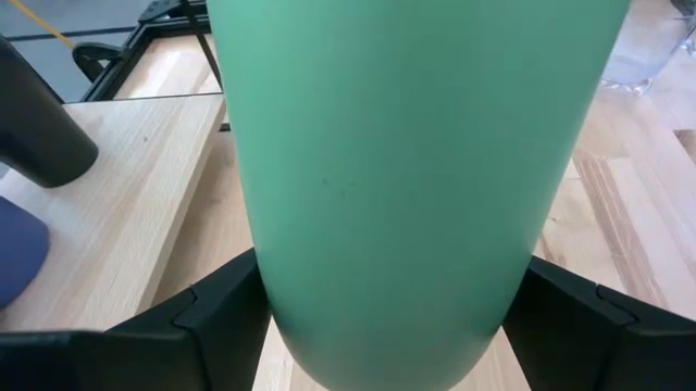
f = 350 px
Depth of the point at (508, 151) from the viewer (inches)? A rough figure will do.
2
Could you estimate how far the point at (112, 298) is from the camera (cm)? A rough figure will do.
24
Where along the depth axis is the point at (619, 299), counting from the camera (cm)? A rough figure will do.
7
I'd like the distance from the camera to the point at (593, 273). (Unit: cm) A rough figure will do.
26
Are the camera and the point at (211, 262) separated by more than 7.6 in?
yes
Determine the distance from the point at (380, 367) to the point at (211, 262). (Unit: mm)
259
